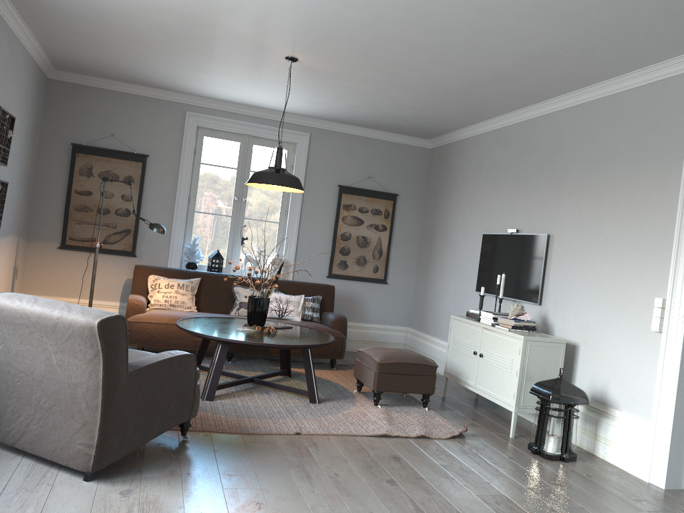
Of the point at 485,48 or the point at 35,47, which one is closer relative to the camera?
the point at 485,48

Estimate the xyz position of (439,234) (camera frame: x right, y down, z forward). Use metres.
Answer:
(1.16, -0.21, 7.03)

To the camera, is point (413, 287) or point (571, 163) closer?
point (571, 163)

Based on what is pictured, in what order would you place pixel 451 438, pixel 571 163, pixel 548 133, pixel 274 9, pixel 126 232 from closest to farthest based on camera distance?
pixel 274 9, pixel 451 438, pixel 571 163, pixel 548 133, pixel 126 232

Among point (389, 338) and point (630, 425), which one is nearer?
point (630, 425)

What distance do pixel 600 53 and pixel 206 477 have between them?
3585 mm

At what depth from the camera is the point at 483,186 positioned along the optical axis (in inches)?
244

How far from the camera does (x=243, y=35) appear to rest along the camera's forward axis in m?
4.45

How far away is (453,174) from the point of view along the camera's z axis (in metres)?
6.87

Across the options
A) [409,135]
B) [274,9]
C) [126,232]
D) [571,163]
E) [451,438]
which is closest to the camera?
[274,9]

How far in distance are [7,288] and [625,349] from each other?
536cm

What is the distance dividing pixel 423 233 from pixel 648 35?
413 centimetres

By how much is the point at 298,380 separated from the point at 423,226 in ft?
9.83

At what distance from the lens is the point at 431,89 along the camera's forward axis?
17.3 ft

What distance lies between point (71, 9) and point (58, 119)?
2.22 meters

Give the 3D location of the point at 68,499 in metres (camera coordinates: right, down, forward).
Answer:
(-1.19, 1.07, 2.58)

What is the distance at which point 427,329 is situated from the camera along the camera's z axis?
7048 mm

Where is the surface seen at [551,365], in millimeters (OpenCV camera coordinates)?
(1570, 847, 4440)

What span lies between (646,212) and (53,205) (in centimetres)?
564

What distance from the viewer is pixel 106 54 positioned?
5411mm

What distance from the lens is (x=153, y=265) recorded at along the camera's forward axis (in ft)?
21.8

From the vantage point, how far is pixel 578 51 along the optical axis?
13.0 ft

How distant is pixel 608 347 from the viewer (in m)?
4.25
